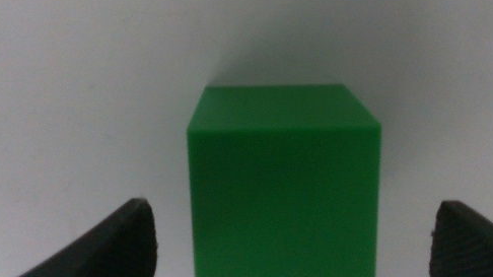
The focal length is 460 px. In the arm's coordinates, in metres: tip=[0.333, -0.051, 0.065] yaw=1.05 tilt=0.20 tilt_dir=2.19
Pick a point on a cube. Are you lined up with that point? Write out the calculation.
Cube: pixel (283, 186)
Going straight down, the gripper lands at: (292, 236)
Error right in the image ≈ -0.003 m
Error up in the image ≈ 0.015 m
Image right, in the arm's axes = (cos(yaw), sin(yaw)) = (cos(1.05), sin(1.05)) = (0.498, 0.867)
Image up, in the arm's axes = (-sin(yaw), cos(yaw)) = (-0.867, 0.498)
Move = error right × image right + error up × image up = -0.003 × (0.498, 0.867) + 0.015 × (-0.867, 0.498) = (-0.014, 0.005) m
Goal = tip + move = (0.333, -0.051) + (-0.014, 0.005) = (0.319, -0.046) m
Length of the move = √((-0.014)² + 0.005²) = 0.015 m
Lined up (within 0.02 m)? 0.015 < 0.02, so yes
